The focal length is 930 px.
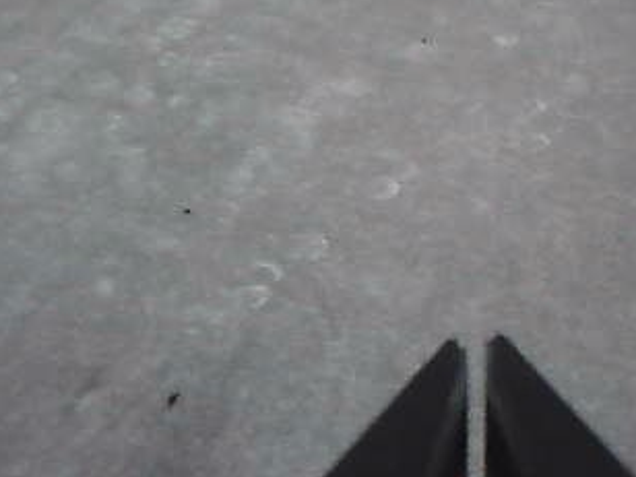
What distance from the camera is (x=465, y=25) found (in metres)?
0.463

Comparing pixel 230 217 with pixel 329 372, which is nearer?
pixel 329 372

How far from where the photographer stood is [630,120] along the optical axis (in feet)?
1.269

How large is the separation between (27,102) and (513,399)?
348mm

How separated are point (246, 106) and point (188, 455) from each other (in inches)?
7.12

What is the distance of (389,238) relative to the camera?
331mm

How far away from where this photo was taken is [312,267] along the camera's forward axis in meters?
0.320

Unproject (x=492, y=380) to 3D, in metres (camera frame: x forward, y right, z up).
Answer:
(0.108, 0.020, -0.017)

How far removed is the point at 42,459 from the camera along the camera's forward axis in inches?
10.45

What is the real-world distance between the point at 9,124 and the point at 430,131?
168 mm

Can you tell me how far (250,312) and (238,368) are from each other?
0.077 ft

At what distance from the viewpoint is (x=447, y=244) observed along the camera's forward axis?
326 mm

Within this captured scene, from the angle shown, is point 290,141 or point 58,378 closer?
point 58,378

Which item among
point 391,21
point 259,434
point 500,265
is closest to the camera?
point 259,434

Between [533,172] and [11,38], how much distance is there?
0.838 ft

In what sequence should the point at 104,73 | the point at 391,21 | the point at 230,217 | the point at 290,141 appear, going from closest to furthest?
the point at 230,217 < the point at 290,141 < the point at 104,73 < the point at 391,21

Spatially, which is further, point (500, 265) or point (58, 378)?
point (500, 265)

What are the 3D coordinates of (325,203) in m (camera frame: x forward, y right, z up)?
(0.348, 0.003, 0.013)

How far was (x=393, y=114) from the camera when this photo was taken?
1.302 ft

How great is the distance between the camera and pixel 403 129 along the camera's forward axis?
0.386 m

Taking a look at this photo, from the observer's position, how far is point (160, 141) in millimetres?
383

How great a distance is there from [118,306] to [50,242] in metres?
0.043

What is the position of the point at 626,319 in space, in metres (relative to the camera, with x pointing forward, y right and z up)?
(0.293, 0.099, -0.027)
